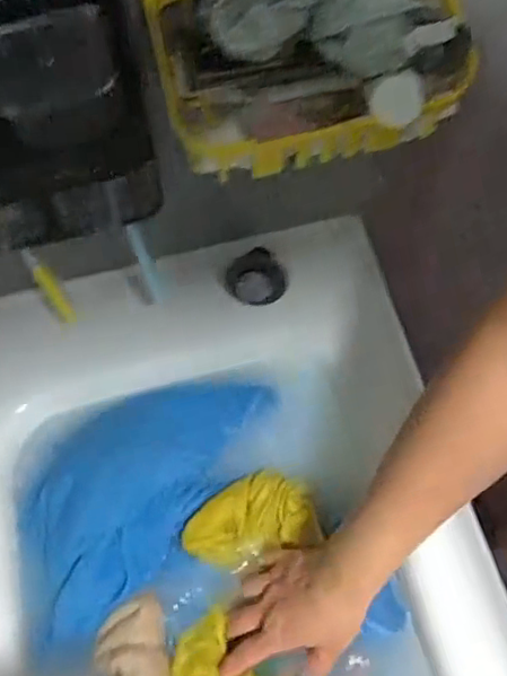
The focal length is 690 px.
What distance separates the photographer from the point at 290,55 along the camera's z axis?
418mm

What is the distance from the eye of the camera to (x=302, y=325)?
0.656 meters

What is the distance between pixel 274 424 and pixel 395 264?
0.639ft

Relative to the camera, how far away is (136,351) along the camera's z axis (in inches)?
26.01

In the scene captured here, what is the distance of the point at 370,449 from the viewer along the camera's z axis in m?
0.674

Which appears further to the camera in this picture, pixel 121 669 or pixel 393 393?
pixel 393 393

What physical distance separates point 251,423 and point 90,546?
0.176 metres

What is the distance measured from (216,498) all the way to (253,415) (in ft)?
0.285

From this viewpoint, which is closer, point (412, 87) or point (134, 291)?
point (412, 87)

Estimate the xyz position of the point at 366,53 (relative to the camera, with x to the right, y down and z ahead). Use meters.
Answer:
(0.064, -0.160, 0.392)

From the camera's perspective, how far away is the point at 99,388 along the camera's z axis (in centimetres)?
64.7

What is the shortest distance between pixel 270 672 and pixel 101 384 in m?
0.292

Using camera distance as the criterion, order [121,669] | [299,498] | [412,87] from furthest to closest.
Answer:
[299,498] → [121,669] → [412,87]

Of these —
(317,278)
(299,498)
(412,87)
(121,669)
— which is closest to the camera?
(412,87)

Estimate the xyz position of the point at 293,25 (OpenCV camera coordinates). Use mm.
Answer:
(23, -182, 405)

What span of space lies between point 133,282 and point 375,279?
235 mm

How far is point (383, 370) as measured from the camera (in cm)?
68.0

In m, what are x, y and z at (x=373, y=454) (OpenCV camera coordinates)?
(0.117, 0.115, 0.674)

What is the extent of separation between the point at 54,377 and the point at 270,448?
214 millimetres

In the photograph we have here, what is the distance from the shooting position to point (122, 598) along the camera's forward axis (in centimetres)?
55.5

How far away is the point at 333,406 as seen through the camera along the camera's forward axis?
0.666 meters

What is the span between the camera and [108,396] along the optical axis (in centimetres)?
64.5

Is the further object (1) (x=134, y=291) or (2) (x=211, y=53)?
(1) (x=134, y=291)
